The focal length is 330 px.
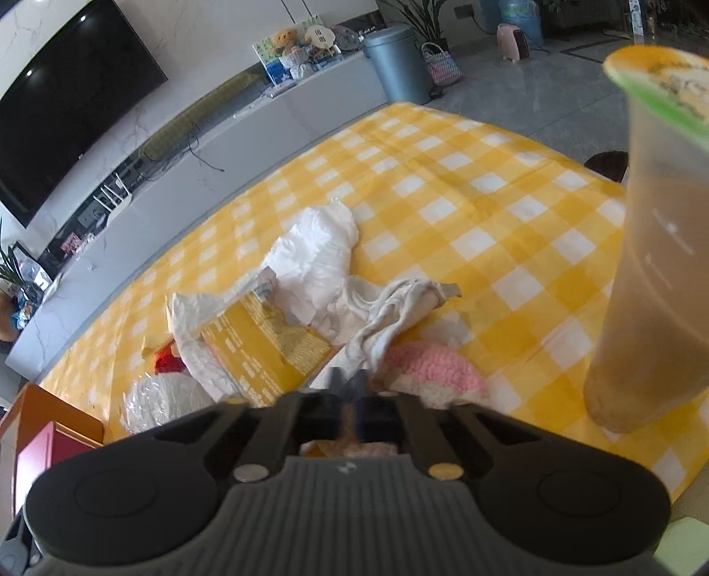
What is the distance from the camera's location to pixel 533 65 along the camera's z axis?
3.916ft

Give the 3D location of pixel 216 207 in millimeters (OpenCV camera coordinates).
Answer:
(-610, -427, 1399)

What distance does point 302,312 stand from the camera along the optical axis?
0.800 feet

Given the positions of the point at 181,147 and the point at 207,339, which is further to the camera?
the point at 181,147

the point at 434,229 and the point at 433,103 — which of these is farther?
the point at 433,103

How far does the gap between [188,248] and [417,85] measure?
1270 mm

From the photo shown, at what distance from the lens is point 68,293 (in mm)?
1328

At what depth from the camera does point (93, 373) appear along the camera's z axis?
354 millimetres

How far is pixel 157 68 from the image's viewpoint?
1.008 metres

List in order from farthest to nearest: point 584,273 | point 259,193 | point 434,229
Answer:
point 259,193 → point 434,229 → point 584,273

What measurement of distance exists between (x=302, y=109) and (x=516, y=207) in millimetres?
1361

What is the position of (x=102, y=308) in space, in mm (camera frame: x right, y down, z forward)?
(-1332, 46, 1422)

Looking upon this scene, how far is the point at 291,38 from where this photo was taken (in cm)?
117.7

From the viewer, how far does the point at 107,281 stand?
4.623 ft

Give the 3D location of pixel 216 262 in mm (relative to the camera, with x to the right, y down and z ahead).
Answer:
(-155, -44, 363)

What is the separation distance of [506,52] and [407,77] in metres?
0.753

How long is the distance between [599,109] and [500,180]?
1176mm

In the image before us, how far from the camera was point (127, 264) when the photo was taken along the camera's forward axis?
4.634 ft

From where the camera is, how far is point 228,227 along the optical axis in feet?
1.322

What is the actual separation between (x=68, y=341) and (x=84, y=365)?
168.1cm

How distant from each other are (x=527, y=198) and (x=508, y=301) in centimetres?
10.2

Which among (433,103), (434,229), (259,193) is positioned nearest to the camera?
(434,229)

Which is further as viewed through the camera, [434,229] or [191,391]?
[434,229]
